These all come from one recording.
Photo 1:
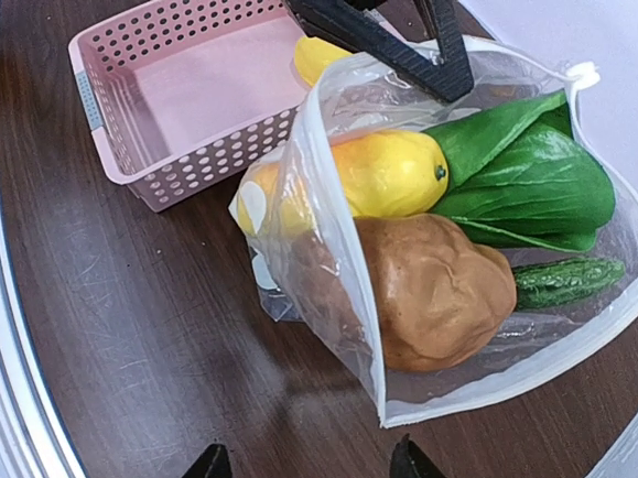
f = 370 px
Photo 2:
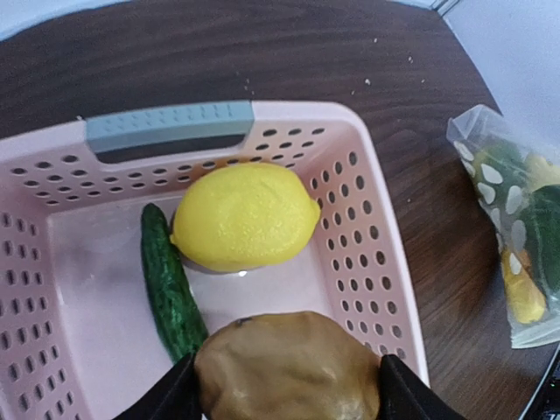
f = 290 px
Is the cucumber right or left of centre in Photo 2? left
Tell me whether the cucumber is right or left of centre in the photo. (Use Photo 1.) right
